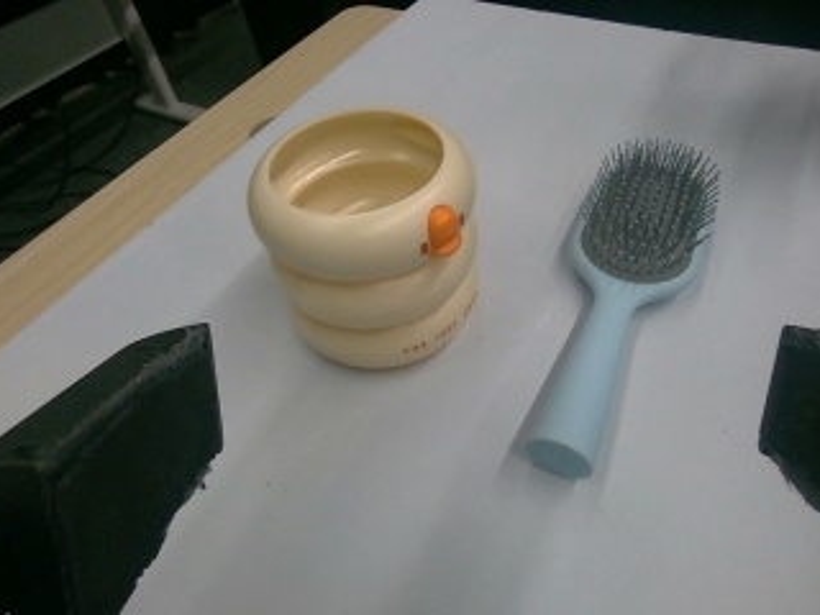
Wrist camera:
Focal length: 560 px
Suppose something hits the light-blue hairbrush at (626, 295) on the side opposite the cup at (365, 252). Does the light-blue hairbrush at (626, 295) move right or left in the image? left
If you cut the picture in two and binned the half without the light-blue hairbrush at (626, 295), which half, right or left, did you bin? left
